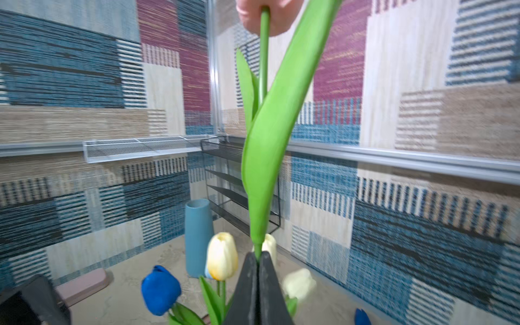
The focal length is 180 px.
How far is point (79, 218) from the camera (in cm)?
61.0
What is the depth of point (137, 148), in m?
0.660
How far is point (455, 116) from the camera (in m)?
0.342
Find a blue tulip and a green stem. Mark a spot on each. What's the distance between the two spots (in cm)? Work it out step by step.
Blue tulip: at (161, 291), depth ~ 19.7 cm
Green stem: at (266, 14), depth ~ 10.0 cm
Gap across the image ~ 23.4 cm
Depth gap = 19.7 - 10.0 = 9.7 cm
Distance = sqrt(gap across the image**2 + depth gap**2) = sqrt(23.4**2 + 9.7**2) = 25.3 cm
